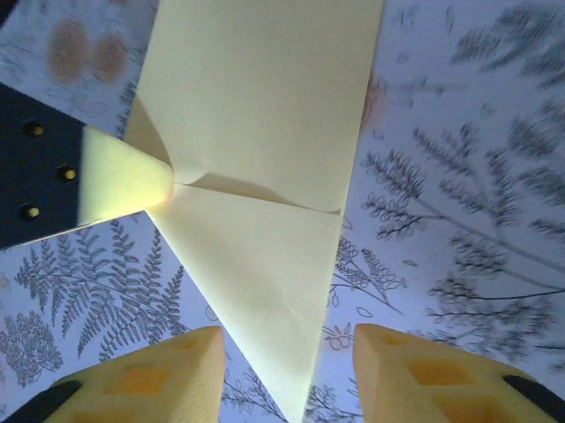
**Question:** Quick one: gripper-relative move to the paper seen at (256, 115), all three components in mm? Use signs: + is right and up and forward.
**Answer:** (-14, 45, 92)

